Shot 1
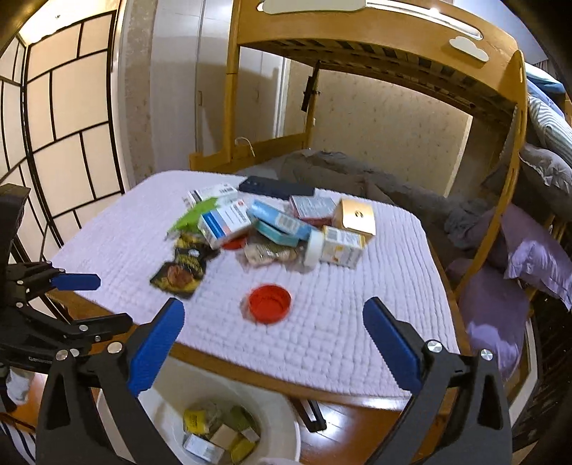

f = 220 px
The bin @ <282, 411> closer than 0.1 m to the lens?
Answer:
no
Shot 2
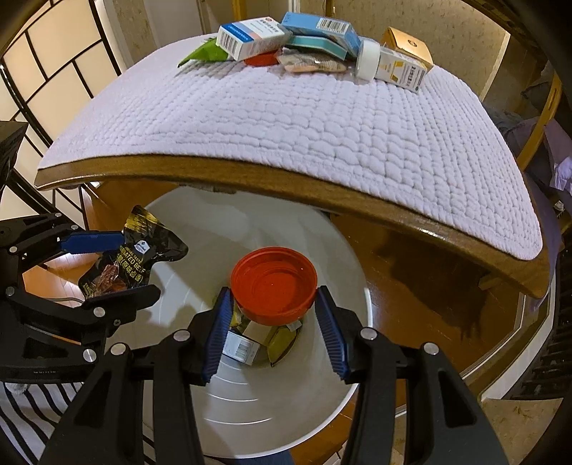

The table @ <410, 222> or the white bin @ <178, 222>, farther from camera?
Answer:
white bin
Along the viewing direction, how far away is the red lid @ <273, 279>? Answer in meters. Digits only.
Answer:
0.128
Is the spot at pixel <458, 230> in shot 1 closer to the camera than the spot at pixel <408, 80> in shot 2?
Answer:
no
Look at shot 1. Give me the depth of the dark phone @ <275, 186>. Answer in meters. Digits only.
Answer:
0.469
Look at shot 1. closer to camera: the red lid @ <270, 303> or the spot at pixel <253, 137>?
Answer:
red lid @ <270, 303>
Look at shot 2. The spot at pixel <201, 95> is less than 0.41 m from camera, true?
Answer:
yes
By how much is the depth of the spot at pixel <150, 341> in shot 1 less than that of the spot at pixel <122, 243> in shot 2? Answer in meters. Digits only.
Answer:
0.081
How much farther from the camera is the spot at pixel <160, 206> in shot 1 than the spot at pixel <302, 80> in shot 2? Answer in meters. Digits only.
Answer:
0.226
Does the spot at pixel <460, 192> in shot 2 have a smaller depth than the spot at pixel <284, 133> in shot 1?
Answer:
yes
